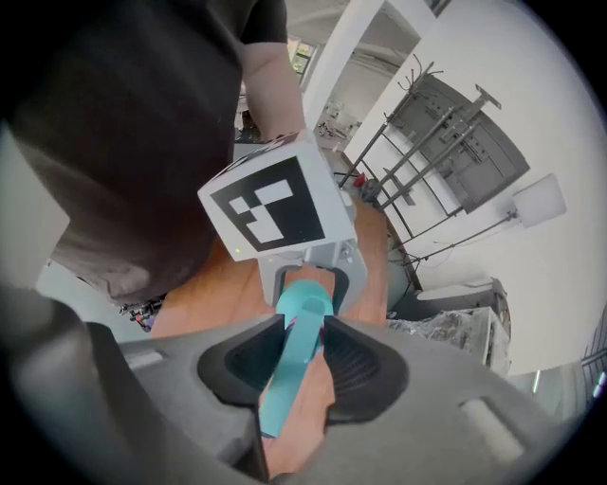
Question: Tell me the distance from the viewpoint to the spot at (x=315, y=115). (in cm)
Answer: 155.5 cm

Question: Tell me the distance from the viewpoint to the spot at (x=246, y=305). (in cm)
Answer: 29.5 cm

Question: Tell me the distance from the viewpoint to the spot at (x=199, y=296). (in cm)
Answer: 26.5 cm

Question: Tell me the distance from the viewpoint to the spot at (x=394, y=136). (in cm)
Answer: 119.5 cm

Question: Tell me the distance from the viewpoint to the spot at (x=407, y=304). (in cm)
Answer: 118.2 cm

